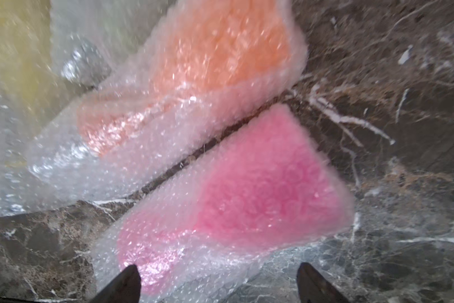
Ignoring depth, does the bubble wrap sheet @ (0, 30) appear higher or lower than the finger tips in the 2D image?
higher
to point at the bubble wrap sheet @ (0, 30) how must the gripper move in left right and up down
left 0.198m and up 0.114m
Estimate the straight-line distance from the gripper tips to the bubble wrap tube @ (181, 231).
about 0.054m
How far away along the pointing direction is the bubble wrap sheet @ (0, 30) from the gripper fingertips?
about 0.138m
